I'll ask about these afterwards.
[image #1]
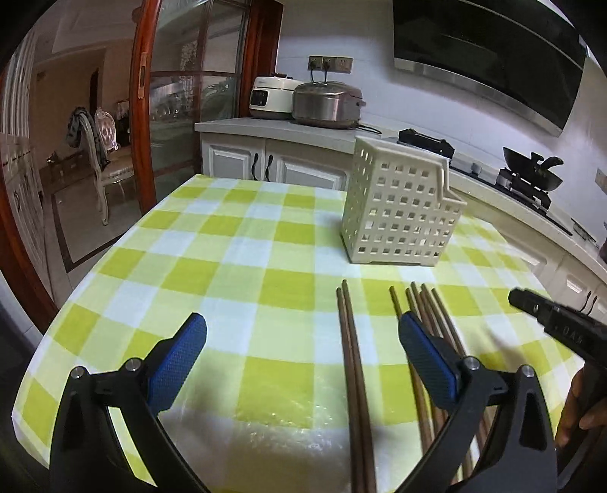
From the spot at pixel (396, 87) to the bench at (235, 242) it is 1.152 m.
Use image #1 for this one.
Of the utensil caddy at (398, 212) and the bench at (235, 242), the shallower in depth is the utensil caddy.
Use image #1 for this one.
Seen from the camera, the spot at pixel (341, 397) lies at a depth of 0.156 m.
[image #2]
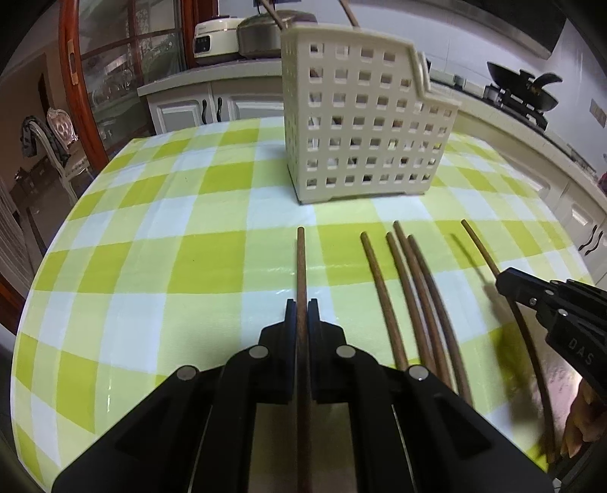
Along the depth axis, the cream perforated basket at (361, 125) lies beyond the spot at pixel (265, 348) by 0.078 m.
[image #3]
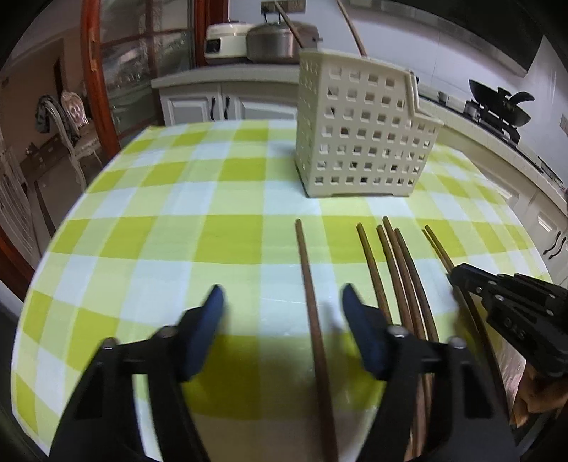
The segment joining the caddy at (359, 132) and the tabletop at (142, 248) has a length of 0.229 m.
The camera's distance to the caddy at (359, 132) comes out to 0.177 m.
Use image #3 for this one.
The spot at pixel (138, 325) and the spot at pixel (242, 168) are 0.215 m apart.
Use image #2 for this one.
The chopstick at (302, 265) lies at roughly 0.155 m from the camera.
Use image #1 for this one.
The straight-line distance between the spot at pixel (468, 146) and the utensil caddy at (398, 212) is 1.041 m.
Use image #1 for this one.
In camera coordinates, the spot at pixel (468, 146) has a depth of 0.863 m.
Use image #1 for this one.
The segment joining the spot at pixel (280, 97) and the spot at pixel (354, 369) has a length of 1.119 m.
